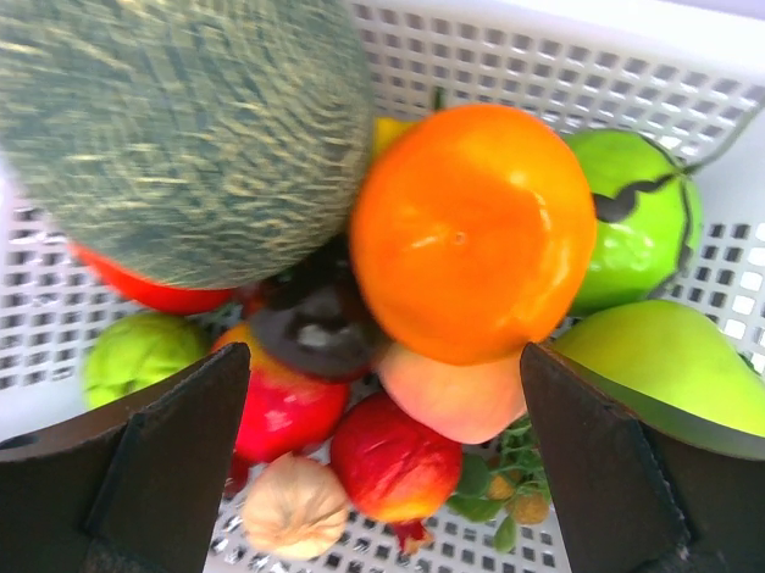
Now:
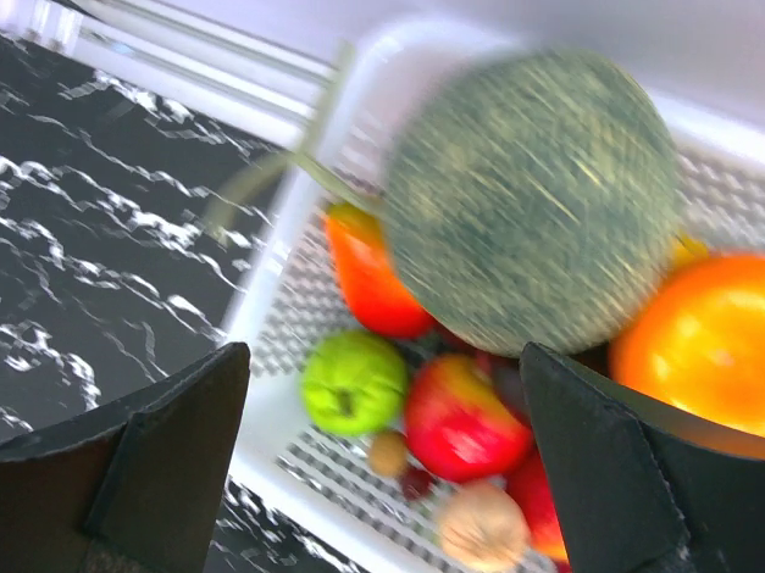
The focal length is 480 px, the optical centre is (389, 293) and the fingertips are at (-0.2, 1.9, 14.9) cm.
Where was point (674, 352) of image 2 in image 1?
[400, 238]
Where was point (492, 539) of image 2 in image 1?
[295, 518]
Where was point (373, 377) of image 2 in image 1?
[146, 361]
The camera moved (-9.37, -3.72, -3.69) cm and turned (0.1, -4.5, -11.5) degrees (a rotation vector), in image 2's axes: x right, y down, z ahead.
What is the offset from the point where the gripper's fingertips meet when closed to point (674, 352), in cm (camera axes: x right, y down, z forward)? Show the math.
In image 1: (400, 238)
Lens distortion: small
Corrected for the turn = (400, 238) rotated by (-0.1, 4.5, 11.5) degrees = (448, 246)
Disparity in x = 448 − 674 = -226 px
Pixels from centre = 448 − 389 = 59 px
Depth = (focal length × move right − pixels from centre × move ahead) / disparity = (480 × (-9.37) − 59 × (-3.69)) / (-226) = (-4497.6 − (-217.71)) / (-226) = -4279.89 / (-226) = 18.9 cm
Right of the camera ≈ 11.4 cm
Down from the camera ≈ 2.4 cm
Offset = (right, down, depth) − fingertips = (11.4, 2.4, 18.9) − (-0.2, 1.9, 14.9) = (11.6, 0.5, 4.0) cm
If I closed now, would that point be between the fingertips? no
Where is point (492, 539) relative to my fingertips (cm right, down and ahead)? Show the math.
In image 1: (295, 518)
Lens distortion: small
Corrected for the turn = (295, 518) rotated by (-0.1, 4.5, 11.5) degrees = (291, 496)
Disparity in x = 291 − 492 = -201 px
Pixels from centre = 291 − 389 = -98 px
Depth = (focal length × move right − pixels from centre × move ahead) / disparity = (480 × (-9.37) − (-98) × (-3.69)) / (-201) = (-4497.6 − 361.62) / (-201) = -4859.22 / (-201) = 24.2 cm
Right of the camera ≈ 5.3 cm
Down from the camera ≈ 12.6 cm
Offset = (right, down, depth) − fingertips = (5.3, 12.6, 24.2) − (-0.2, 1.9, 14.9) = (5.5, 10.7, 9.3) cm
If I closed now, would that point be between the fingertips? no
